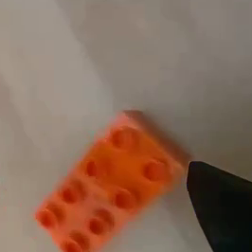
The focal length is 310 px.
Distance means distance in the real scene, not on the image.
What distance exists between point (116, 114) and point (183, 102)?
0.094 ft

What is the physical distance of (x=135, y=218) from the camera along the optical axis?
0.14m

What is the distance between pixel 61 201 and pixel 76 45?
73 millimetres

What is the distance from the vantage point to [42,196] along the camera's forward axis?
0.15 meters

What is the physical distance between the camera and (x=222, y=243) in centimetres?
9.9

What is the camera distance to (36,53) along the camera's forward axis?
0.490 ft

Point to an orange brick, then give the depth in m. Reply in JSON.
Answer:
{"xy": [112, 184], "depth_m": 0.127}

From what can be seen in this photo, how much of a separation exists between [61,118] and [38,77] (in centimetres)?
2.5

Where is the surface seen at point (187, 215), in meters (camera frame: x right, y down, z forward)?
(0.024, 0.037, 0.132)

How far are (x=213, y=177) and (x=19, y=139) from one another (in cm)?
9.9

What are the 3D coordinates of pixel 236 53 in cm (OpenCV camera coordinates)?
(4.1, -2.7, 12.4)

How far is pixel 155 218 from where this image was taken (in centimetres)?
13.6

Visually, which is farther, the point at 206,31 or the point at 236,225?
the point at 206,31

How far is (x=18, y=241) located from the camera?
6.22 inches

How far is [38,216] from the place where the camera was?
0.14 metres

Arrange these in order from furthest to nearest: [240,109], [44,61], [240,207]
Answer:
[44,61] > [240,109] > [240,207]

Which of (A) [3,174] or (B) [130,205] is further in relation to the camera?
(A) [3,174]

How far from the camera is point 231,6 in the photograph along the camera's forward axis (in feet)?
0.41
